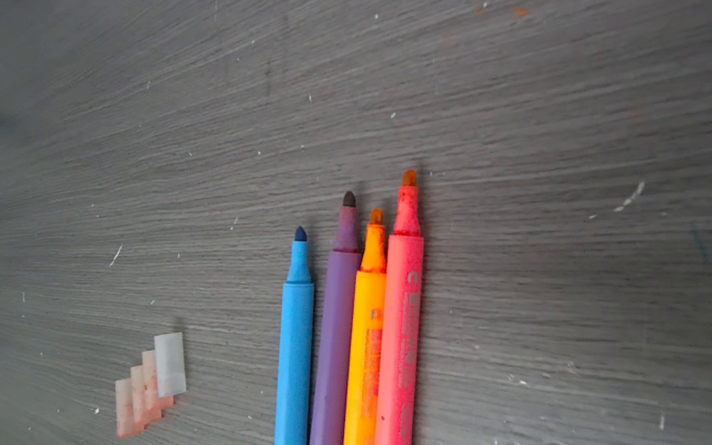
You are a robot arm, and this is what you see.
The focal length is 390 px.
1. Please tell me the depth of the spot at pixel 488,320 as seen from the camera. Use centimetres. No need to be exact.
14 centimetres
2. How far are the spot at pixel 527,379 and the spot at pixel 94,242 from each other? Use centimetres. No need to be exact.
35 centimetres
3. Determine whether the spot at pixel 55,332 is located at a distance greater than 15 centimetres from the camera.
yes
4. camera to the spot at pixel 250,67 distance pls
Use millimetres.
245 millimetres
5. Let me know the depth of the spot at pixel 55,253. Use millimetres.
390 millimetres
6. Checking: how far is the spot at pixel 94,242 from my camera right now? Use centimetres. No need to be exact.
35 centimetres
